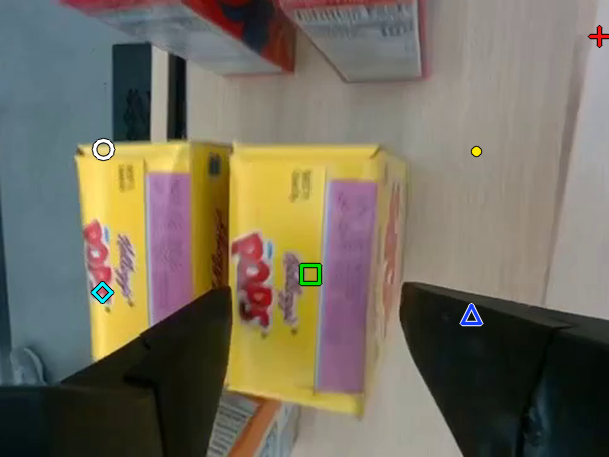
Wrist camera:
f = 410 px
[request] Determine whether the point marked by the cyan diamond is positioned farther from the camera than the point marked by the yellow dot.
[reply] No.
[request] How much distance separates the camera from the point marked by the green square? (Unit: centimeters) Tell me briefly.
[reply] About 10.1 cm.
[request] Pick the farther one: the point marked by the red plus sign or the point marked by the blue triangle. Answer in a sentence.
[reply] I think the point marked by the red plus sign.
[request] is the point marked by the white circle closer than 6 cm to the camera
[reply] No.
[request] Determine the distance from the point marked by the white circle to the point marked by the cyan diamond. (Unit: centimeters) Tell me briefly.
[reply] Somewhere around 4.3 cm.
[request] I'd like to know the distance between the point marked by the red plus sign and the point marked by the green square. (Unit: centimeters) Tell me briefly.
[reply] Around 22.4 cm, point to point.
